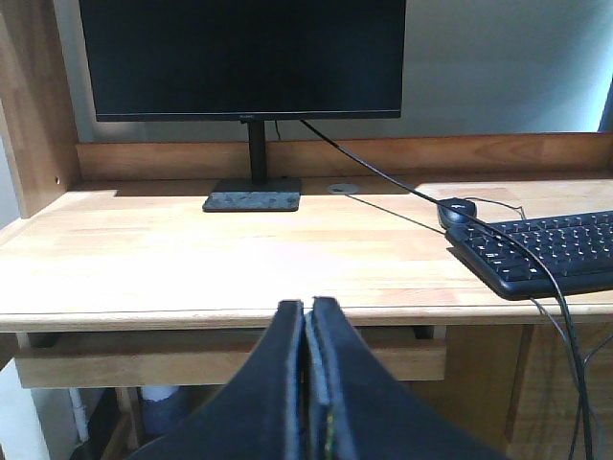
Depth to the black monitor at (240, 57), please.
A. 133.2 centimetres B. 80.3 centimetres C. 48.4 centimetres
B
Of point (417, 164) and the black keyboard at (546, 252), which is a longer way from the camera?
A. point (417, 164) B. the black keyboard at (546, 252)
A
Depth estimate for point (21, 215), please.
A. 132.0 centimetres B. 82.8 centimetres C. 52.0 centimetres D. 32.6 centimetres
B
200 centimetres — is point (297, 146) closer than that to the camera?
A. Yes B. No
A
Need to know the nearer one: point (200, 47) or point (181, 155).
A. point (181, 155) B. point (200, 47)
B
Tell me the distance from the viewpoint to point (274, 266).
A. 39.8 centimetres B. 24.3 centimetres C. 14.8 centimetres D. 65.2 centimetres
D
